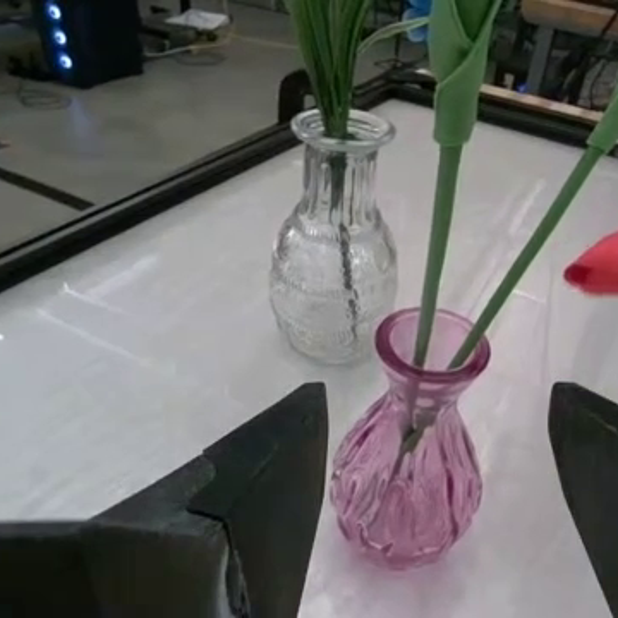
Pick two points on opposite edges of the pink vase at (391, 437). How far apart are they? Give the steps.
Physical size: about 4.7 cm
Edge pixels: (347, 435), (471, 443)
Apparent size = sqrt((471 - 347)^2 + (443 - 435)^2) = 124 px
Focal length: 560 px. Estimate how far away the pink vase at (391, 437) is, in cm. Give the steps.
Distance = focal length * physical size / apparent size = 560 * 4.7 / 124 = 21.2 cm
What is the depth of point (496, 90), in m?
0.803
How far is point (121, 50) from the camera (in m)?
3.052
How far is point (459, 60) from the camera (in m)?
0.086
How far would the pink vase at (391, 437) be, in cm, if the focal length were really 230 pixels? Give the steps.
Distance = focal length * physical size / apparent size = 230 * 4.7 / 124 = 8.7 cm
